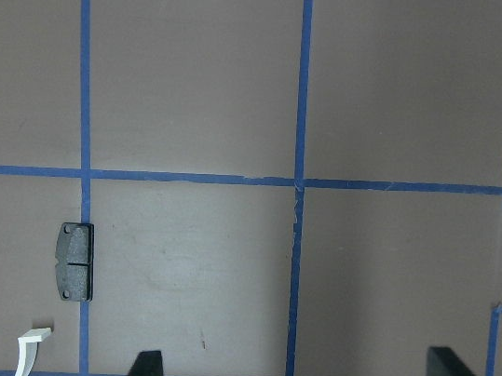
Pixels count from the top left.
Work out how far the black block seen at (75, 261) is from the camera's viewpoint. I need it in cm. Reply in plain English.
The black block seen at (75, 261) is at a depth of 49.2 cm.
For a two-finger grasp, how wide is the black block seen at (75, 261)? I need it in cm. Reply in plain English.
The true width of the black block seen at (75, 261) is 4.1 cm.
